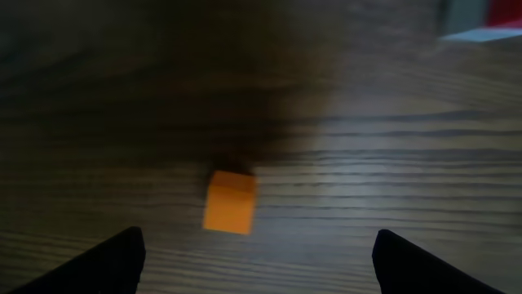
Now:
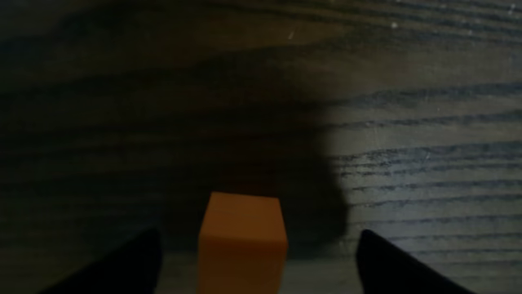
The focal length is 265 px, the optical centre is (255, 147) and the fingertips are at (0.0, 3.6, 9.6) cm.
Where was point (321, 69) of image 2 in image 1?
[281, 100]
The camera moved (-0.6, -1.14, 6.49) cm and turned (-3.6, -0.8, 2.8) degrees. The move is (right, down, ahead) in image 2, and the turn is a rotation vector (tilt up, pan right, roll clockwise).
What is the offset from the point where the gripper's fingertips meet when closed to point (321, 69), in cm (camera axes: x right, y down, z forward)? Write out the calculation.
Same point in image 1: (281, 100)
Lens distortion: small
Without the rotation = (281, 100) rotated by (3.6, 0.8, -2.8) degrees = (282, 81)
Shift in x = 282 - 321 = -39 px
Pixels from centre = 282 - 255 = 27 px
Depth = (focal length · move right - pixels from centre · move ahead) / shift = (265 · (-0.6) - 27 · 6.49) / (-39) = (-159 - 175.23) / (-39) = -334.23 / (-39) = 8.6 cm
Right of the camera = (x - centre x) · depth / focal length = (321 - 255) · 8.6 / 265 = 2.1 cm
Down from the camera = (y - centre y) · depth / focal length = (69 - 147) · 8.6 / 265 = -2.5 cm
Offset = (right, down, depth) - fingertips = (2.1, -2.5, 8.6) - (0.0, 3.6, 9.6) = (2.1, -6.1, -1.0) cm
Is that point where the fingertips would close? no
